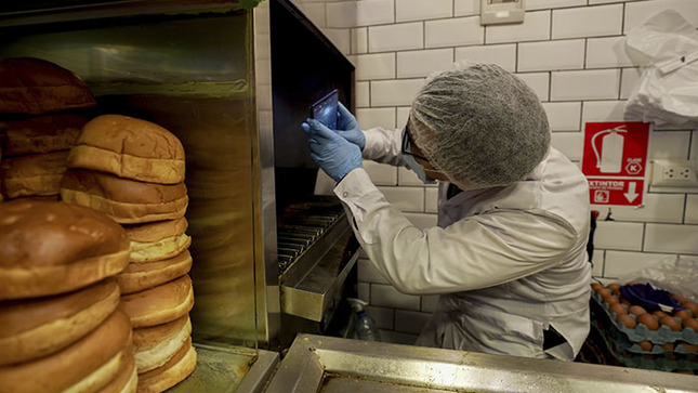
The golden brown bun at column 123, row 196 is how far from the camera?
1: 134.0 inches 2: 20.6 inches 3: 71.8 inches 4: 38.5 inches
2
Please tell me the depth of the person in white coat as seen from the camera.
1: 33.0 inches 2: 18.5 inches 3: 5.9 inches 4: 10.4 inches
1
What's the distance to the blue latex glove at column 331, row 151 from the camera position?
1: 34.6 inches 2: 16.1 inches
1
What's the length of the vector from the person in white coat at column 479, row 215 to the golden brown bun at column 123, row 196?
1: 11.6 inches 2: 23.3 inches 3: 5.8 inches
2
the camera and pixel column 451, row 264 more than 10 inches apart?
1: Yes 2: No
1
